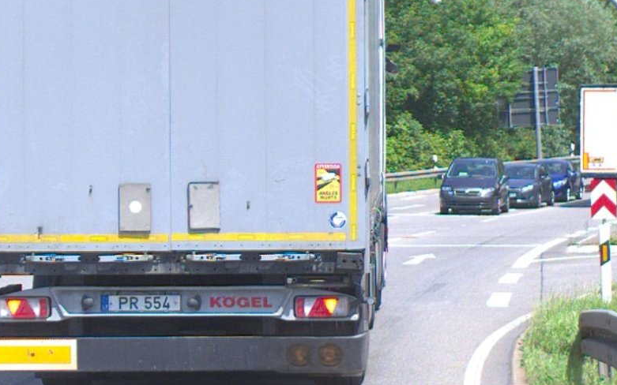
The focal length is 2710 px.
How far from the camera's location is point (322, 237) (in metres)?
16.9

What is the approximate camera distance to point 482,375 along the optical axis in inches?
861

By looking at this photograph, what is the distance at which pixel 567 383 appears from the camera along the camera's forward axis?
759 inches

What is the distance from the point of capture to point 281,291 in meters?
20.5

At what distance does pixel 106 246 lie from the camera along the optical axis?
16929mm

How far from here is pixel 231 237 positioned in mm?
16930

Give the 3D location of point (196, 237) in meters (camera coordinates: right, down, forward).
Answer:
(-0.70, 0.28, 16.93)

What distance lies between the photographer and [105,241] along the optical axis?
668 inches

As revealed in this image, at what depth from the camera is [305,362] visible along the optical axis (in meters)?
17.0

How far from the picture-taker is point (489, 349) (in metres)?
25.3

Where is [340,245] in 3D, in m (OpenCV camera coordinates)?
(0.20, 0.33, 16.89)
